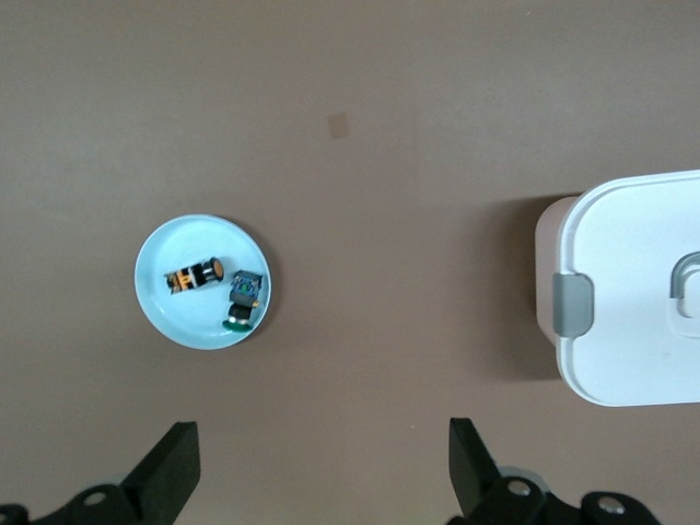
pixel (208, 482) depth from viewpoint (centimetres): 64.8
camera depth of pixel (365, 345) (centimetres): 59.6
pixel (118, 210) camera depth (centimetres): 57.1
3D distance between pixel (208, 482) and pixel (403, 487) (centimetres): 29.9
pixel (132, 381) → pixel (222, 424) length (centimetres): 14.6
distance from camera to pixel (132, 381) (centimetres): 61.9
